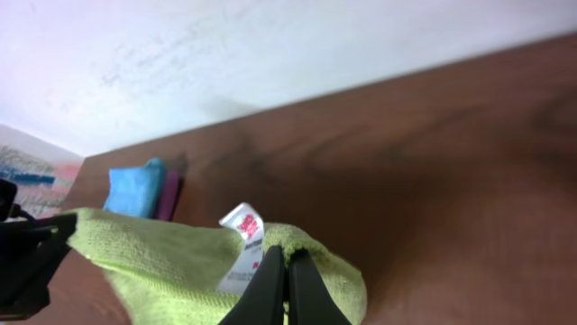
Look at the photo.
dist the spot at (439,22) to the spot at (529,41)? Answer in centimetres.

About 8.7 centimetres.

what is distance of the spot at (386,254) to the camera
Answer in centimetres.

The camera is 27.9 centimetres from the spot at (386,254).

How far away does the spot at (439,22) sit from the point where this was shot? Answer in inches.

Maybe 11.9 inches.

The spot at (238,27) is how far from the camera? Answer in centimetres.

37.3 centimetres or so.

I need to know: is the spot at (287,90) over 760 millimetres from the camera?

no

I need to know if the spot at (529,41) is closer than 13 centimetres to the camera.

no

